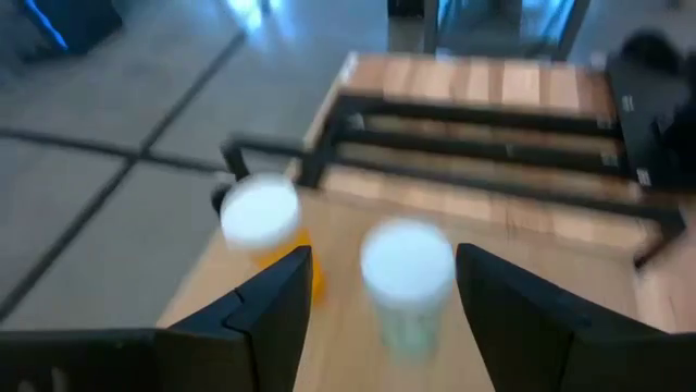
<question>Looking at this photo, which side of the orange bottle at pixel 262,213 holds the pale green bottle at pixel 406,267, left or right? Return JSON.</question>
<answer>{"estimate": "right"}</answer>
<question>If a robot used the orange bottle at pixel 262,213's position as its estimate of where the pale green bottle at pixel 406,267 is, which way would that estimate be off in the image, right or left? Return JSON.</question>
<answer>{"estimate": "left"}</answer>
